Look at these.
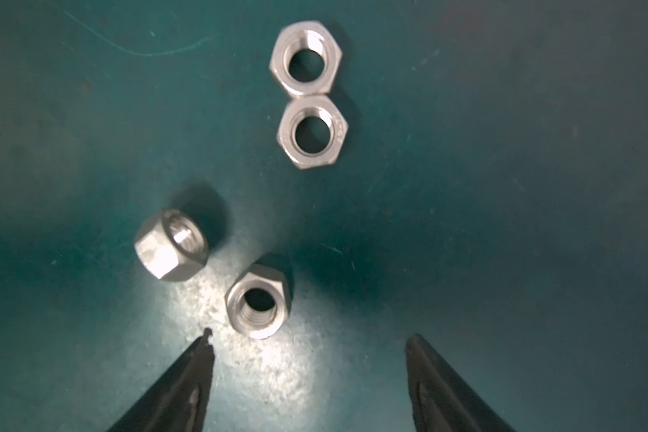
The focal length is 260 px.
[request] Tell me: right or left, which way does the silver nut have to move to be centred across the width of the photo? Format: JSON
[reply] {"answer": "right"}
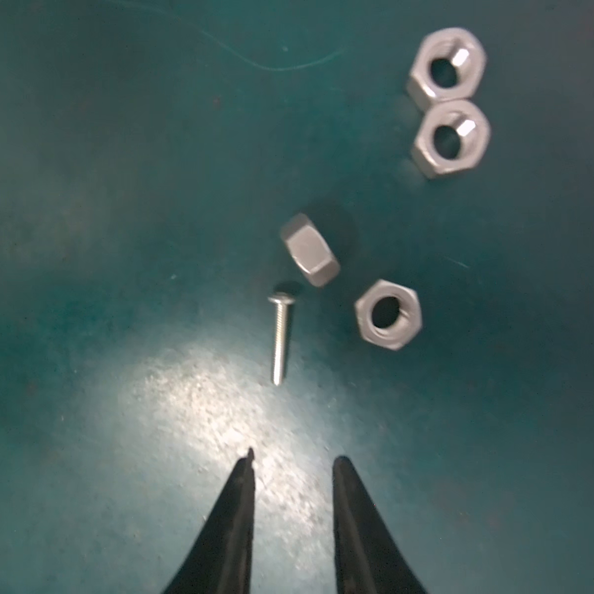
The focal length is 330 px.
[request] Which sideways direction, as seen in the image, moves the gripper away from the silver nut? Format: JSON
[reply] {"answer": "left"}
